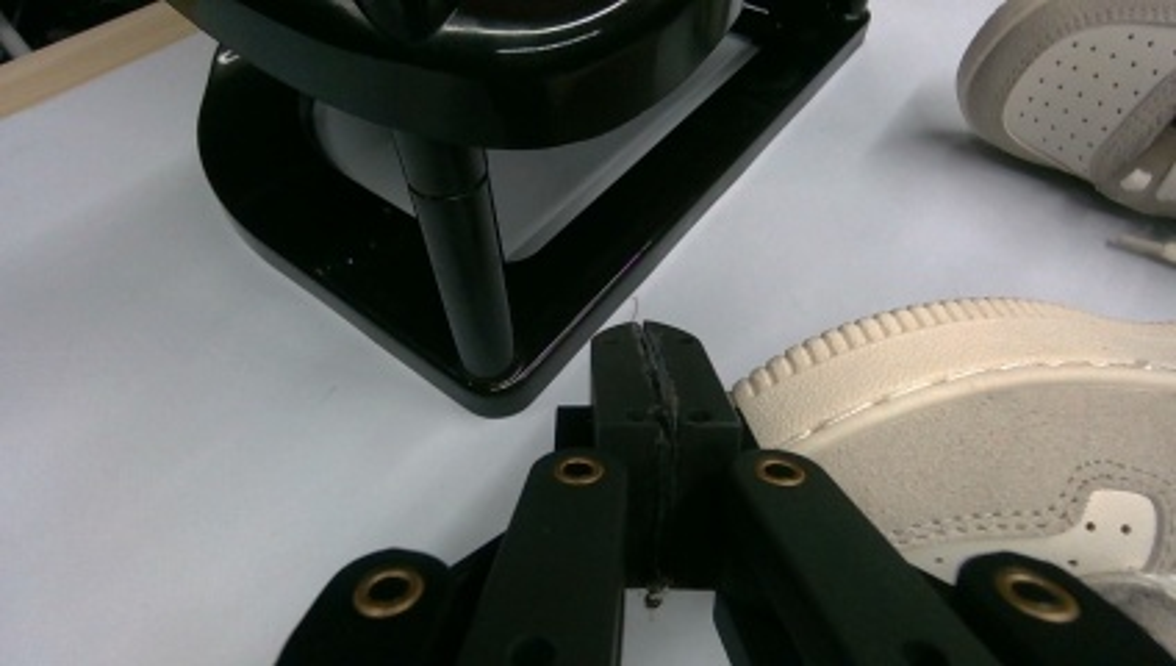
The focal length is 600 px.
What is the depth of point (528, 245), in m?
0.211
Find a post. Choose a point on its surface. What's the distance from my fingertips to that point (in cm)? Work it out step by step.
Where the fingertips would meet: at (642, 367), depth ≈ 11.2 cm
Post: at (459, 262), depth ≈ 12.9 cm
Ahead = object depth - fingertip depth = 12.9 - 11.2 = 1.7 cm
Right of the fingertips ≈ -3.8 cm
Down from the fingertips ≈ -2.2 cm
Distance = sqrt(ahead^2 + right^2 + down^2) = sqrt(1.7^2 + (-3.8)^2 + (-2.2)^2) = 4.7 cm
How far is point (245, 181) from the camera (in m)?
0.215
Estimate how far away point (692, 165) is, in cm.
21.8
